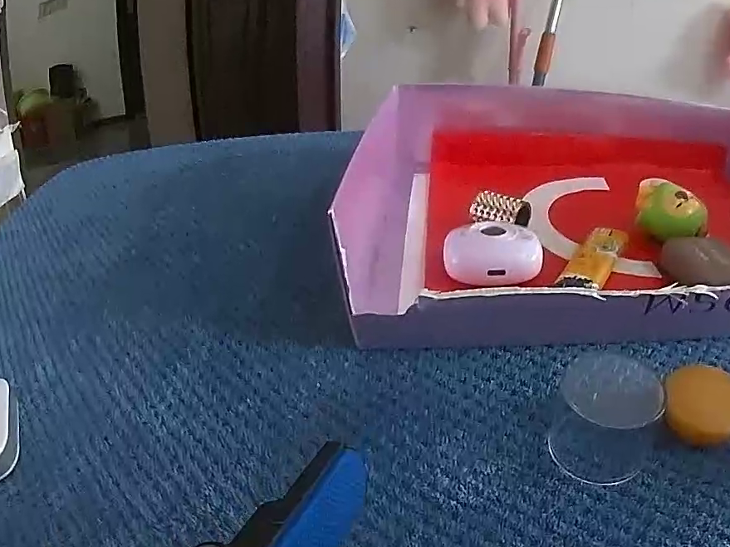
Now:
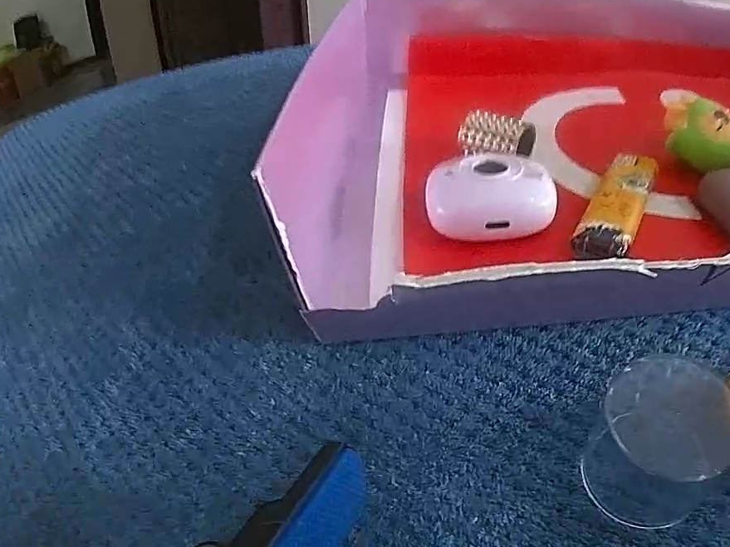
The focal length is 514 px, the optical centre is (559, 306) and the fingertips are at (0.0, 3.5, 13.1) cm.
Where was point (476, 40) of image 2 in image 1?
[488, 135]
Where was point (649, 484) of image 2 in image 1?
[597, 451]
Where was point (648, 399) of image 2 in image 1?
[594, 379]
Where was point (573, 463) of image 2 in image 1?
[542, 436]
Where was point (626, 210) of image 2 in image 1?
[597, 266]
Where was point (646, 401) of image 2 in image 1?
[593, 380]
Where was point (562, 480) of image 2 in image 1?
[533, 447]
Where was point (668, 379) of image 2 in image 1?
[614, 372]
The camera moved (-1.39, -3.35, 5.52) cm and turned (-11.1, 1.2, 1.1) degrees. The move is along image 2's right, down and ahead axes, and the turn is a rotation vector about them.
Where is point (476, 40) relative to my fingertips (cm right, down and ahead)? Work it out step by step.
In image 1: (488, 135)
Lens distortion: too large to triangulate
Depth by eye ≈ 29.0 cm
Right of the camera ≈ -5.2 cm
Down from the camera ≈ -16.8 cm
From the fingertips = (right, down, depth) − fingertips = (-5.2, -16.8, 29.0) − (0.0, 3.5, 13.1) = (-5.2, -20.3, 15.9) cm
If I closed now, would that point be between the fingertips? no
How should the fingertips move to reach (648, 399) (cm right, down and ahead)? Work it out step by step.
In image 1: (594, 379)
Lens distortion: small
With the camera's turn undone = (594, 379) rotated by (11.1, -1.2, -1.1) degrees = (583, 278)
Disparity in y = 278 − 399 = -121 px
Pixels from centre = 278 − 306 = -28 px
Depth = (focal length × move down − pixels from centre × move ahead) / disparity = (514 × (-3.35) − (-28) × 5.52) / (-121) = (-1721.9 − (-154.56)) / (-121) = -1567.34 / (-121) = 13.0 cm
Right of the camera = (x − centre x) × depth / focal length = (648 − 559) × 13.0 / 514 = 2.3 cm
Down from the camera = (y − centre y) × depth / focal length = (399 − 306) × 13.0 / 514 = 2.4 cm
From the fingertips = (right, down, depth) − fingertips = (2.3, 2.4, 13.0) − (0.0, 3.5, 13.1) = (2.3, -1.1, -0.1) cm
If I closed now, would that point be between the fingertips? maybe
